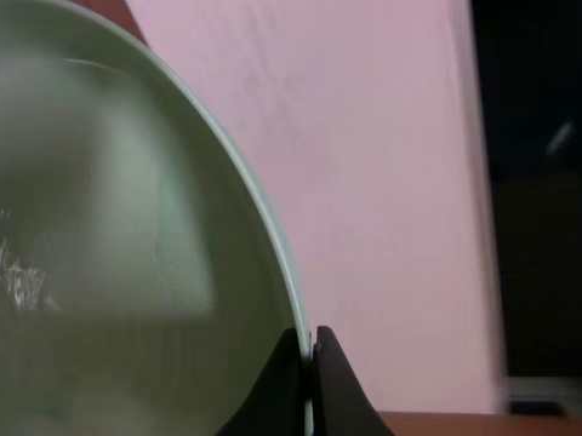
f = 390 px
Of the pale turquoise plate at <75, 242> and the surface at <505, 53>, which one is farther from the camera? The surface at <505, 53>
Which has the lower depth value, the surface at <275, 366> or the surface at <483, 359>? The surface at <275, 366>
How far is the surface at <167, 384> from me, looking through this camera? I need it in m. 0.127 metres
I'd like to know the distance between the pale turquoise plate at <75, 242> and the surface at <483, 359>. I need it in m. 0.779 metres
